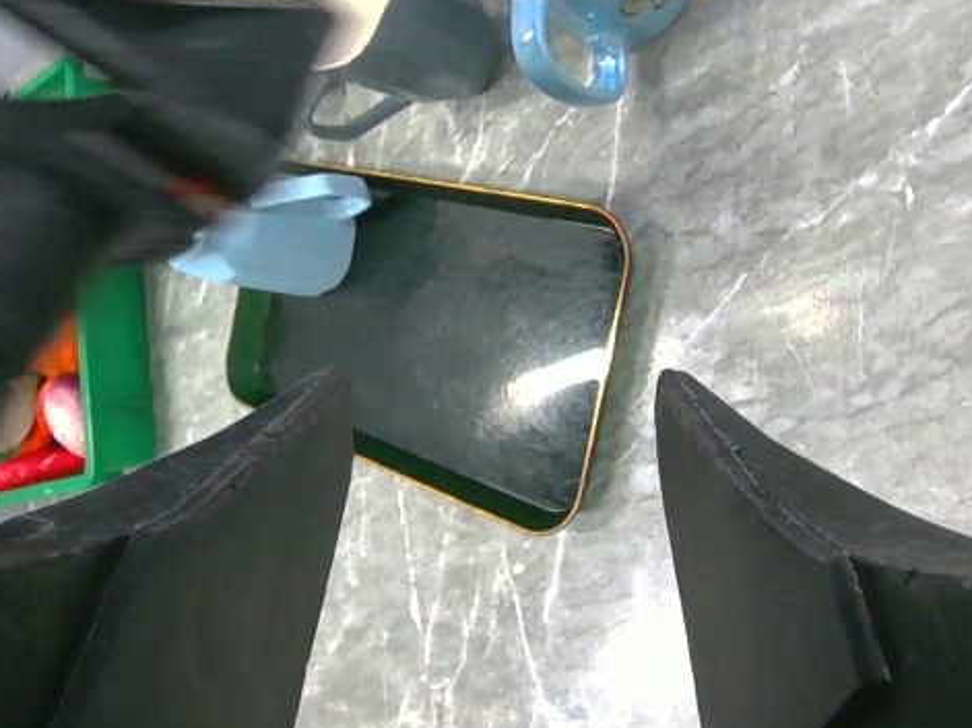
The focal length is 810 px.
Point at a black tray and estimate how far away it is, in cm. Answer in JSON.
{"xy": [471, 318], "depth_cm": 49.9}
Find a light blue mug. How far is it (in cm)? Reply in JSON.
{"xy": [289, 242], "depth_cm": 51.8}
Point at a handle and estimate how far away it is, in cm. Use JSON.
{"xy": [531, 3], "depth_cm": 36.6}
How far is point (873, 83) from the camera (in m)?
0.379
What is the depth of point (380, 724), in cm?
52.3
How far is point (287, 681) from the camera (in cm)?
11.0
